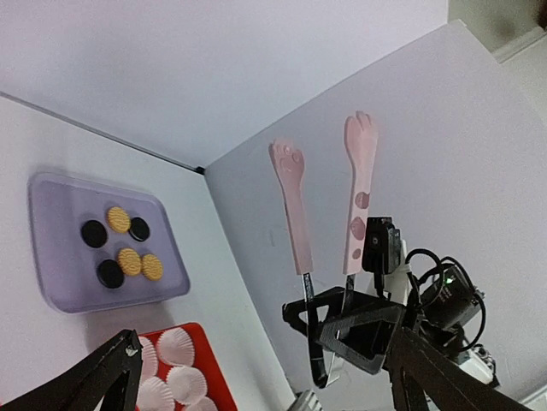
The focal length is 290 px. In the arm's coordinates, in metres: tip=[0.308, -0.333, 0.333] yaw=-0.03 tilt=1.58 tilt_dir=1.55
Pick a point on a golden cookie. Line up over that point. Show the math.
Golden cookie: at (128, 257)
Where the gripper would land: (9, 405)
Offset right in the picture ≈ 0.026 m
Offset up in the picture ≈ 0.301 m
Picture right, in the arm's axes = (cos(yaw), sin(yaw)) = (cos(-0.03), sin(-0.03)) = (1.000, -0.030)
Picture up, in the arm's axes = (-sin(yaw), cos(yaw)) = (0.030, 1.000)
Move = offset right · picture right + offset up · picture up = 0.026 · (1.000, -0.030) + 0.301 · (0.030, 1.000) = (0.035, 0.300) m
New position = tip + move = (0.308, -0.333) + (0.035, 0.300) = (0.343, -0.033) m
Length of the move = √(0.035² + 0.300²) = 0.302 m
Lined up before moving (within 0.02 m)? 0.302 ≥ 0.02, so no
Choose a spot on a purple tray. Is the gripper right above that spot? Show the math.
Purple tray: at (63, 201)
Where the gripper would land: (9, 405)
Offset right in the picture ≈ -0.115 m (as if seen from straight overhead; perspective puts the point's pixel right of the landing spot)
Offset up in the picture ≈ 0.284 m
Picture right, in the arm's axes = (cos(yaw), sin(yaw)) = (cos(-0.03), sin(-0.03)) = (1.000, -0.030)
Picture up, in the arm's axes = (-sin(yaw), cos(yaw)) = (0.030, 1.000)
Move = offset right · picture right + offset up · picture up = -0.115 · (1.000, -0.030) + 0.284 · (0.030, 1.000) = (-0.106, 0.287) m
New position = tip + move = (0.308, -0.333) + (-0.106, 0.287) = (0.202, -0.046) m
Length of the move = √((-0.106)² + 0.287²) = 0.306 m
Lined up (within 0.02 m)? 0.306 ≥ 0.02, so no
